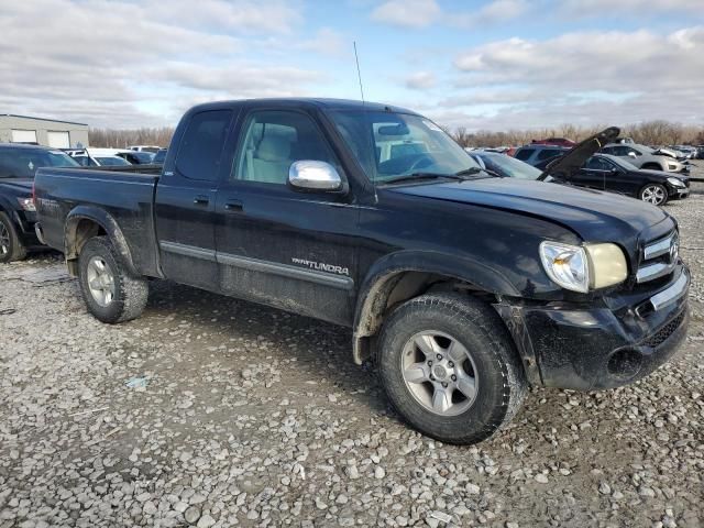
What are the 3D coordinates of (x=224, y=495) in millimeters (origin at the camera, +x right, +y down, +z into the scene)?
(-621, 1131, 2648)

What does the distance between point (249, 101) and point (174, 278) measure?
5.05ft

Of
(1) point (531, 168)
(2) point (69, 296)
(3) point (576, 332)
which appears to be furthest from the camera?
(1) point (531, 168)

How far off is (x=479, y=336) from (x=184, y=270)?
8.20ft

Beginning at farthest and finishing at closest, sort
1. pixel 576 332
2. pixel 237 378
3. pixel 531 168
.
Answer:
pixel 531 168 > pixel 237 378 > pixel 576 332

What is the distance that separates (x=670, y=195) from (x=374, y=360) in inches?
519

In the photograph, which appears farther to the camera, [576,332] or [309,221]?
[309,221]

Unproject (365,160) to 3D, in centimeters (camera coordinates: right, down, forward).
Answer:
(9, -64, 336)

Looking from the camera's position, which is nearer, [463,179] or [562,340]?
[562,340]

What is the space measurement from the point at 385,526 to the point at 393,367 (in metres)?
0.93

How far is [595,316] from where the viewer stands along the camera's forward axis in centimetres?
257

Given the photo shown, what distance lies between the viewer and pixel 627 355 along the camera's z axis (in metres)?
2.66

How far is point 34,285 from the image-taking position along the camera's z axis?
6.56 meters

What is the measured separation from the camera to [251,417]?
11.1 ft

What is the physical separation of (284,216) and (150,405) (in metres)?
1.51

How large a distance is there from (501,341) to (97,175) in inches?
156

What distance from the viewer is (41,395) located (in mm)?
3682

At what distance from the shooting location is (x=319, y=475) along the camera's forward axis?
9.20 feet

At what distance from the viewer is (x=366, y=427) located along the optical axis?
3.27m

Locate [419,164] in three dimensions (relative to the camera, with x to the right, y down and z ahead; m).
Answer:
(0.45, -0.67, 3.63)

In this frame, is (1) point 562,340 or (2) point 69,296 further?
(2) point 69,296

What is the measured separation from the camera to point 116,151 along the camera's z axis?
1991 centimetres

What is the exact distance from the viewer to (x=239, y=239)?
12.5 feet
